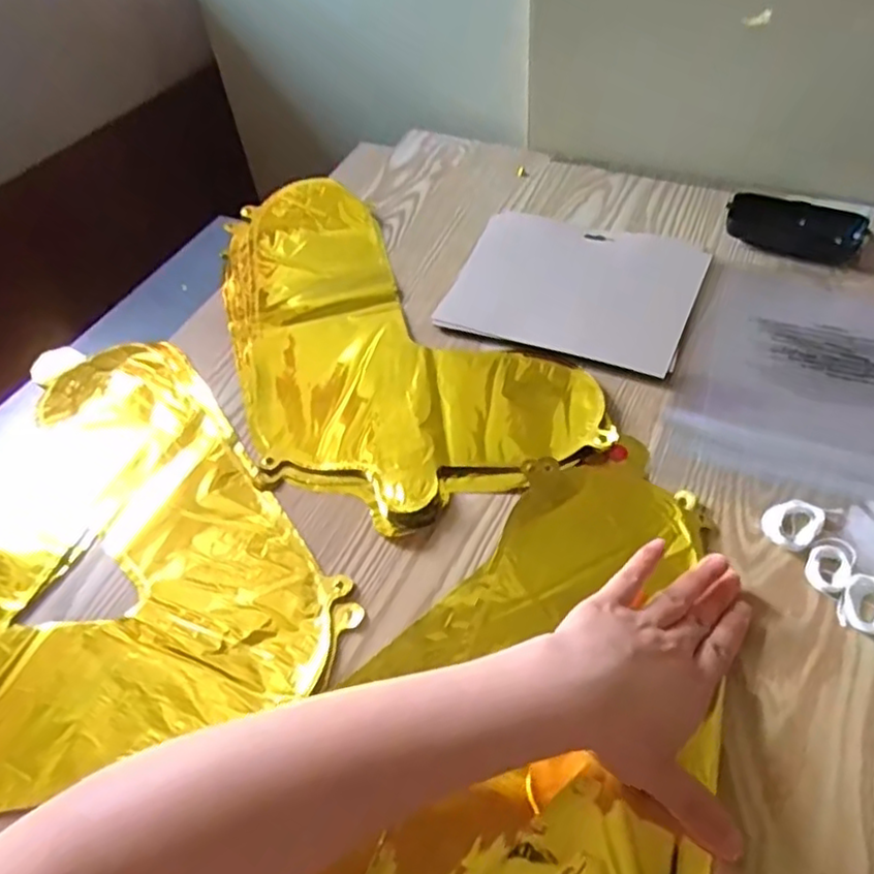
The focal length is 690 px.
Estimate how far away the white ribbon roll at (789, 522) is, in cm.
42.2
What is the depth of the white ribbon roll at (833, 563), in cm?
40.0
